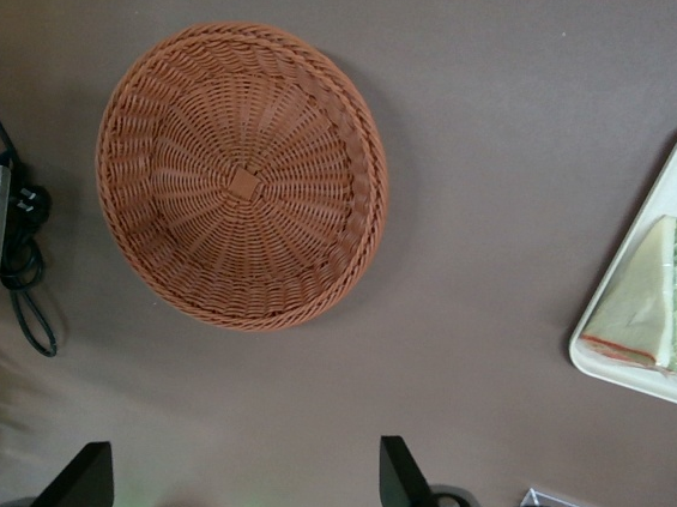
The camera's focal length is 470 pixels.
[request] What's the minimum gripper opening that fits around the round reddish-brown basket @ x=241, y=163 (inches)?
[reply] Around 11.4 in.
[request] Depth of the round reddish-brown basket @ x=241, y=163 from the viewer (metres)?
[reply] Around 0.488 m.
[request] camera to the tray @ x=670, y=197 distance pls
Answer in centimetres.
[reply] Around 42.5 cm.
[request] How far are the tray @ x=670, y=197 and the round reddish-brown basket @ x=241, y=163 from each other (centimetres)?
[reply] Around 41.1 cm.
